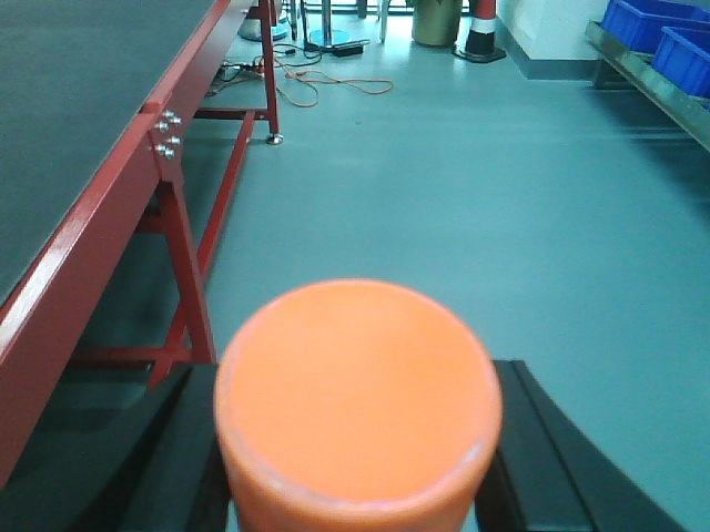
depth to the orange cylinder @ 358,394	3.3in.
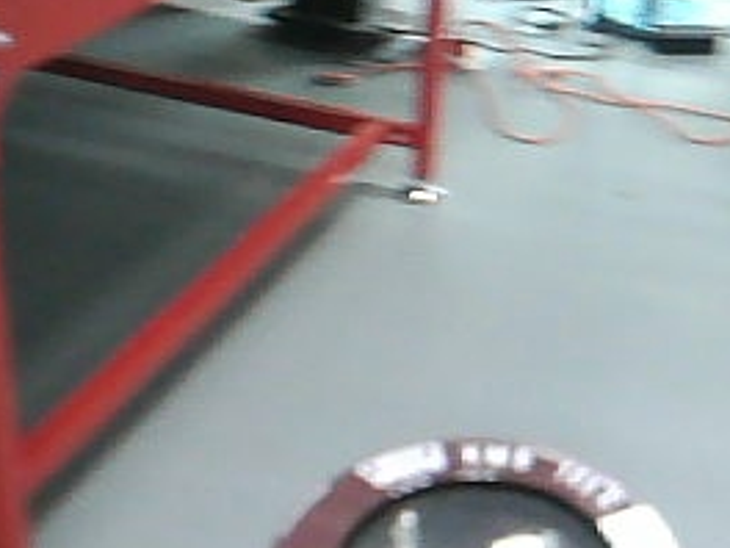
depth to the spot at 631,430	80.7in.
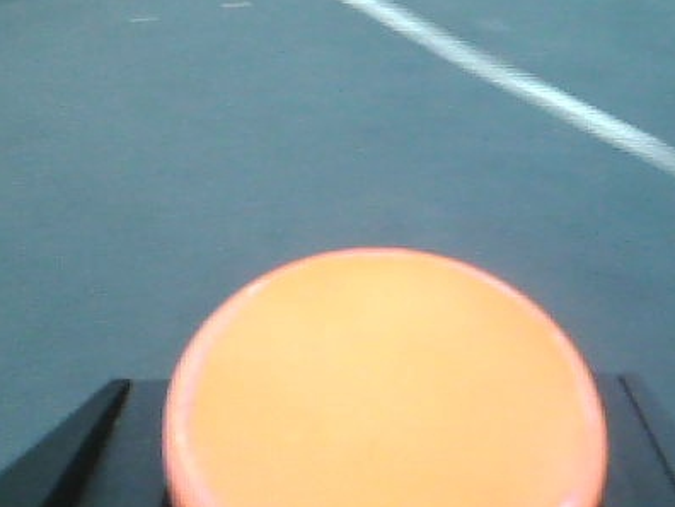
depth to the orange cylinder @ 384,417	3.6in.
